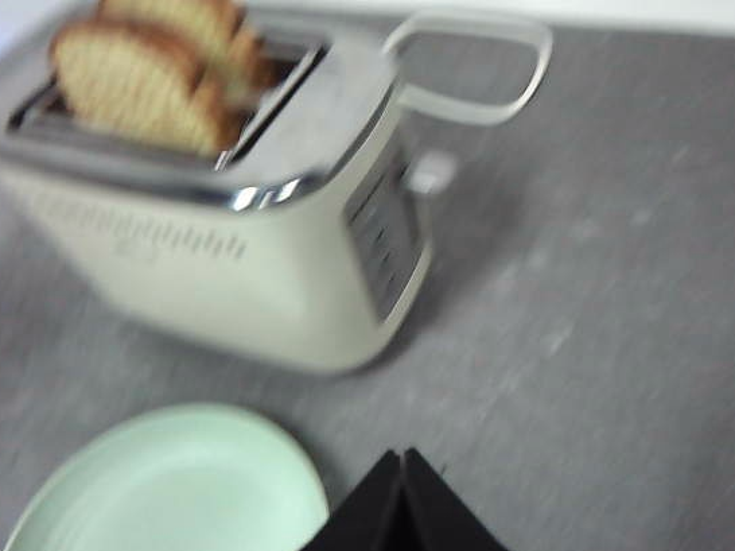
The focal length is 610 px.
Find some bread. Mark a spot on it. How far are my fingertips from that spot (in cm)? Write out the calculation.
Where the fingertips would meet: at (404, 467), depth ≈ 12.3 cm
Bread: at (136, 81), depth ≈ 30.5 cm
Forward = object depth − fingertip depth = 30.5 − 12.3 = 18.2 cm
Right of the fingertips ≈ -13.2 cm
Down from the fingertips ≈ -14.9 cm
Total distance = √(forward² + right² + down²) = √(18.2² + (-13.2)² + (-14.9)²) = 27.0 cm
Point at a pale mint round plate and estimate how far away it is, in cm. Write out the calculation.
Location: (163, 522)
Edge pixels: (14, 531), (327, 508)
Size in pixels = √((327 − 14)² + (531 − 508)²) = 314 px
True size ≈ 18.9 cm
Distance from the camera = focal length × true size ÷ size in pixels = 610 × 18.9 ÷ 314 = 36.7 cm
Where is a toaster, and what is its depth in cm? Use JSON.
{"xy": [279, 249], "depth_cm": 30.4}
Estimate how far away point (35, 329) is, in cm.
49.7
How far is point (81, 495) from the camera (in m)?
0.382
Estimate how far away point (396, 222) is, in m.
0.365
